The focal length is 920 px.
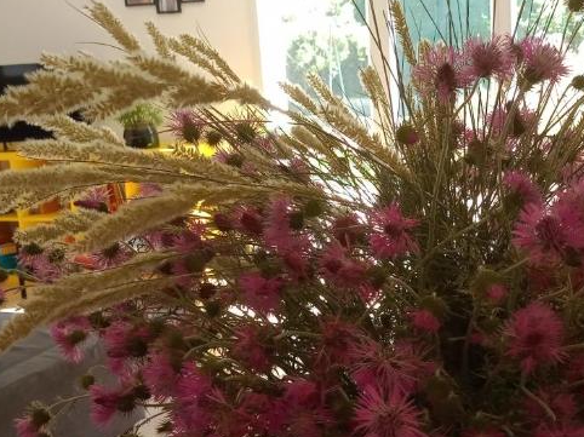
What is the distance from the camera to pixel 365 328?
2.34 ft

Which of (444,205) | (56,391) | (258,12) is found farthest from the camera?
(258,12)

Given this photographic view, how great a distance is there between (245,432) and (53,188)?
218 mm

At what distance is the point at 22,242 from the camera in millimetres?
824

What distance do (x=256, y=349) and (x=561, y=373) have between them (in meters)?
0.23

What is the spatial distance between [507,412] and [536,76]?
0.86 feet

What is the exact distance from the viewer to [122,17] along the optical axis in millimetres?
5646

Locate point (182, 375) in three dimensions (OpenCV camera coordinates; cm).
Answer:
(-8, 12, 68)

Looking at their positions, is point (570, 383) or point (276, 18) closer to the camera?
point (570, 383)

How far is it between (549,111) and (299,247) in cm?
37

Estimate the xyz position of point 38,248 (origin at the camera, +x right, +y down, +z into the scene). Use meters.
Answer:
(-0.22, 0.03, 0.83)

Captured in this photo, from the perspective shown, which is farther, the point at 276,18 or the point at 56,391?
the point at 276,18

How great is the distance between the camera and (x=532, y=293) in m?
0.66

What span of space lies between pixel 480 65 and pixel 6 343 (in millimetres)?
417

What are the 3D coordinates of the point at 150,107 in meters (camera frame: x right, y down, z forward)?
(-0.10, -0.08, 0.68)

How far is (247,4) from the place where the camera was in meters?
5.47

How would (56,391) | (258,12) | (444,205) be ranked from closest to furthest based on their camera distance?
(444,205) < (56,391) < (258,12)

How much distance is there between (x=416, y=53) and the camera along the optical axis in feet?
3.09

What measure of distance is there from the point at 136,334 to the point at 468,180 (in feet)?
0.98

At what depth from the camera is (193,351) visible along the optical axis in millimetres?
716

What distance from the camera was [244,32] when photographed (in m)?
5.52

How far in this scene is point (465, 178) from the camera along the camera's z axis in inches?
29.3

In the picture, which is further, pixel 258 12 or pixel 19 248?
pixel 258 12
